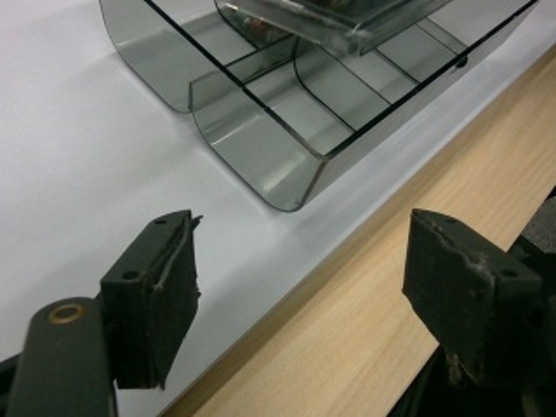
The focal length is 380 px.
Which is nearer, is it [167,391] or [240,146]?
[167,391]

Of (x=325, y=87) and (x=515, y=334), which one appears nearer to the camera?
(x=515, y=334)

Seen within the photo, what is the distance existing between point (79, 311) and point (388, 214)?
0.479ft

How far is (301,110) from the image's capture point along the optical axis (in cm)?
18.0

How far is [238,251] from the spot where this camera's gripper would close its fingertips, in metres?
0.04

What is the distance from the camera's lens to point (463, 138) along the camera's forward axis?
0.21 meters

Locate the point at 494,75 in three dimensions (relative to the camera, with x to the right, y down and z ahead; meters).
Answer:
(0.133, -0.082, 0.233)

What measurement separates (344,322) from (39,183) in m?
0.13

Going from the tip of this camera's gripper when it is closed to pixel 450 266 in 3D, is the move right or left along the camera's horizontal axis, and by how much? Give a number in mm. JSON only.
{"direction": "right", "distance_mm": 27}

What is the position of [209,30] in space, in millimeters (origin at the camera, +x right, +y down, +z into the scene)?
(-36, -92, 195)

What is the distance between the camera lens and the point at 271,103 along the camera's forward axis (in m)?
0.18

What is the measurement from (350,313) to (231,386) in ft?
0.18

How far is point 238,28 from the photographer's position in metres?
0.20

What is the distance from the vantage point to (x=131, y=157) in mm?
151

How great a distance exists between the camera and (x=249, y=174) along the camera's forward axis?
0.15 metres

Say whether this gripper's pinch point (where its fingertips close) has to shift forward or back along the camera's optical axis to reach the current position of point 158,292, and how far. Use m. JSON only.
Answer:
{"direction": "back", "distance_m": 0.046}

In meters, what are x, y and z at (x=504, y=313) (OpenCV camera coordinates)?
(0.041, 0.019, 0.068)

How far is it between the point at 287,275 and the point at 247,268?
15 mm

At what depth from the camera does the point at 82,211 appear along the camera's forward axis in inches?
5.34

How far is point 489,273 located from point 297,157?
0.217 feet

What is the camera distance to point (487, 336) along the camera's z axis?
7.0 centimetres

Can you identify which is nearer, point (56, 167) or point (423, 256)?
point (423, 256)

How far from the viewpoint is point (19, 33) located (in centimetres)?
17.0

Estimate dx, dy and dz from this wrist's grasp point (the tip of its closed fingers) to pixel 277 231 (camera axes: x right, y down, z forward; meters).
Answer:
(-0.008, 0.002, 0.034)

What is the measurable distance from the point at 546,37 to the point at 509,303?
0.29 m

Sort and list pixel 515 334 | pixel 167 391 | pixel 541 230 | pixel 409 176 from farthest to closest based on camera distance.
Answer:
pixel 541 230
pixel 409 176
pixel 167 391
pixel 515 334

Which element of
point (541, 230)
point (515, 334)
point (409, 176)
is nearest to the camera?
point (515, 334)
